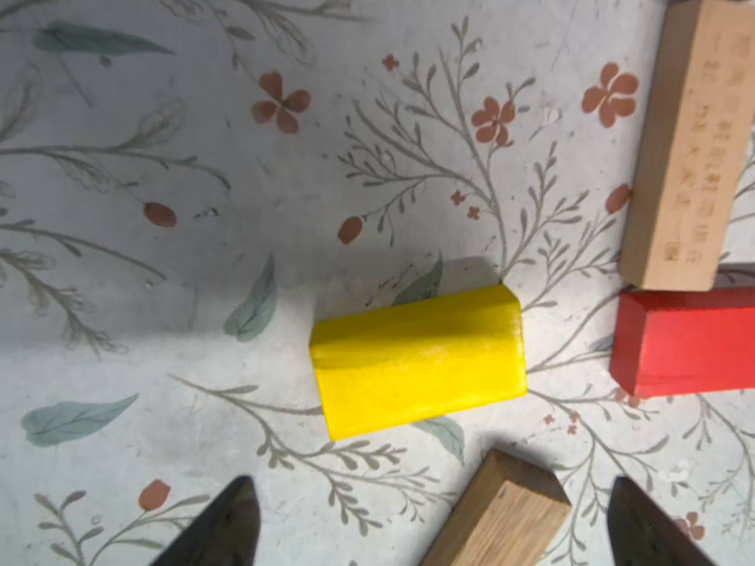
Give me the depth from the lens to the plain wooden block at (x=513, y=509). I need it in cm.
~14.5 centimeters
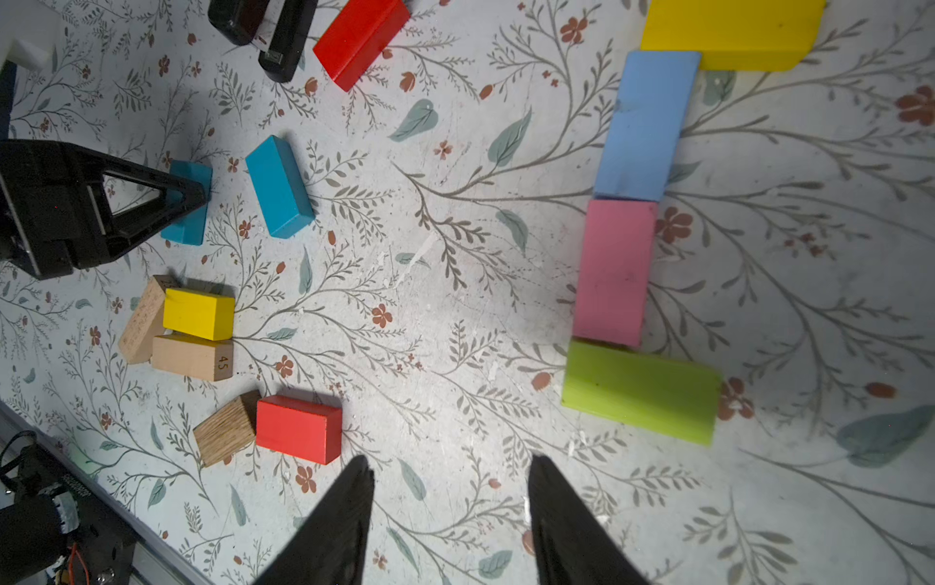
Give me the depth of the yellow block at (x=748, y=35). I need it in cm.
~13.3 centimeters
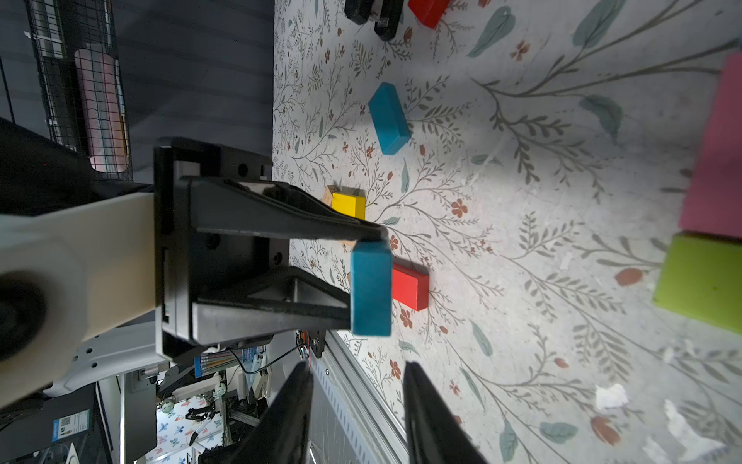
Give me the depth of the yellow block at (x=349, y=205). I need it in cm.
~32.2 centimeters
